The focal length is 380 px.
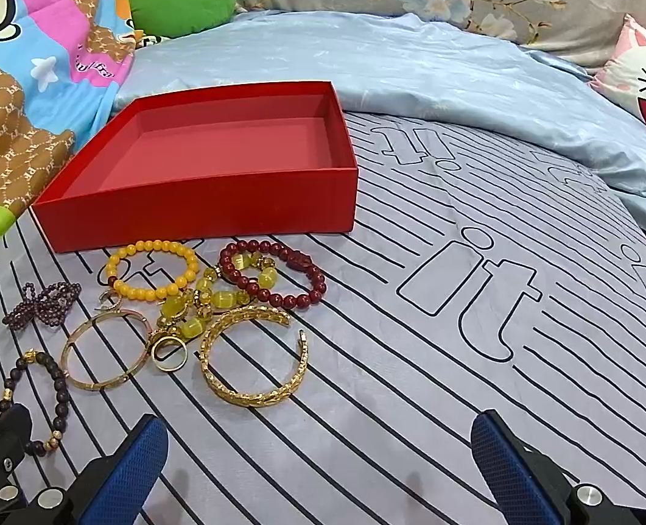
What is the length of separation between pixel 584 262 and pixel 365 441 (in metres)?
0.240

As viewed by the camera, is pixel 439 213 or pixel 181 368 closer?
pixel 181 368

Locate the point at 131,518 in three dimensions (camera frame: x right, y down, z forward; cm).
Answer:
(-5.1, 6.5, 7.3)

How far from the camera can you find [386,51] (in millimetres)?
654

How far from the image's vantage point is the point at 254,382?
182 mm

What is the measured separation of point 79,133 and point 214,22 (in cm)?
72.6

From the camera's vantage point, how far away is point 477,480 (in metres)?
0.143

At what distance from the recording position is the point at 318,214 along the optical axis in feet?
0.848

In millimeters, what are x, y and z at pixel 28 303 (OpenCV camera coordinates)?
(-205, 21, 205)

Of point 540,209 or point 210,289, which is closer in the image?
point 210,289

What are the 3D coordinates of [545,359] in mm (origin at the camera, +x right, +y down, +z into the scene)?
(133, 53, 192)

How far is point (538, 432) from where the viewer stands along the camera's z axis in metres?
0.159

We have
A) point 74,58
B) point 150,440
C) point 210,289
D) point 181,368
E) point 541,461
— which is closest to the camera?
point 541,461

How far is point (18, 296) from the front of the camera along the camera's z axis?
0.723ft

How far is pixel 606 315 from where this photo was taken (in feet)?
0.715

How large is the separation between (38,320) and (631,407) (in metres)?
0.397

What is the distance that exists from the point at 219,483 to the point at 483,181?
0.337 meters

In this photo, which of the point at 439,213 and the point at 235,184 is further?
the point at 439,213

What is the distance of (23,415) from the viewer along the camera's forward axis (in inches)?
4.58

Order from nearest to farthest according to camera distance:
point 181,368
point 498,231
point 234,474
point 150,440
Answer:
point 150,440 → point 234,474 → point 181,368 → point 498,231

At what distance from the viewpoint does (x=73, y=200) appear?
0.230m

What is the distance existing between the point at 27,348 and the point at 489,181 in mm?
413

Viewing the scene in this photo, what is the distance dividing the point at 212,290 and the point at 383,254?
11.5cm
